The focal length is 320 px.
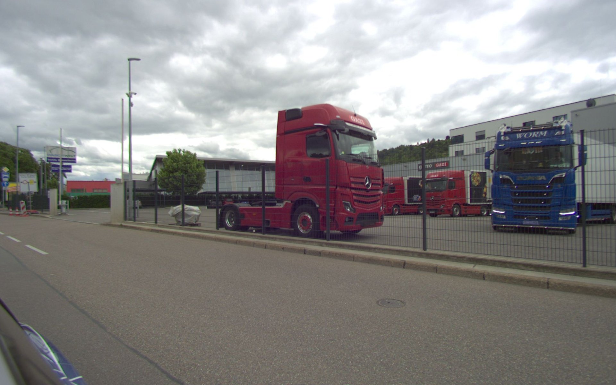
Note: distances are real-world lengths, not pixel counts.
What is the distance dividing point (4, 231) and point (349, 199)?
17904 millimetres

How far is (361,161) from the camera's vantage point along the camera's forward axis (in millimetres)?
7649

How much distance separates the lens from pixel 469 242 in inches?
331

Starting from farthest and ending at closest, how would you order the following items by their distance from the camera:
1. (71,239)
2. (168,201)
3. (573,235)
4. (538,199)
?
1. (168,201)
2. (71,239)
3. (538,199)
4. (573,235)

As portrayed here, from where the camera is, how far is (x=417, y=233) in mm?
10984

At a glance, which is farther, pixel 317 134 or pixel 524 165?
pixel 524 165

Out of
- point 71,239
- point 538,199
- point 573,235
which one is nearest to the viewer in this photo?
point 573,235

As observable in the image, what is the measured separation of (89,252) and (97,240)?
9.51 feet

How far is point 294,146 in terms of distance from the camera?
9545 mm

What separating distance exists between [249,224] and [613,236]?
1132cm

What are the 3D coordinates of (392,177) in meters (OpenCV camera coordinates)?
(1.97, -0.30, 7.07)

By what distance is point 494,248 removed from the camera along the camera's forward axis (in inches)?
291

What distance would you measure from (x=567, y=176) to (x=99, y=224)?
21786mm

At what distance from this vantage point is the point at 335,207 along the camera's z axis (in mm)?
8553

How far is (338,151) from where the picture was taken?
346 inches

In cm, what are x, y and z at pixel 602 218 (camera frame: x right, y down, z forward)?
(1446, 125, 1546)

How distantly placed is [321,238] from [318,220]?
1.81 ft

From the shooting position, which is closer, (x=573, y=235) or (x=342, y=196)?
(x=342, y=196)

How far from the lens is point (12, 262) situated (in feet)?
25.0

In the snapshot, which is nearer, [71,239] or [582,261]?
[582,261]

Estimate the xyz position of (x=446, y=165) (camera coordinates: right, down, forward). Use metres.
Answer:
(20.18, -3.58, 45.01)

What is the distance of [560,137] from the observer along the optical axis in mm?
10483

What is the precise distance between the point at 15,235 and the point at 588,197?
19.2 metres
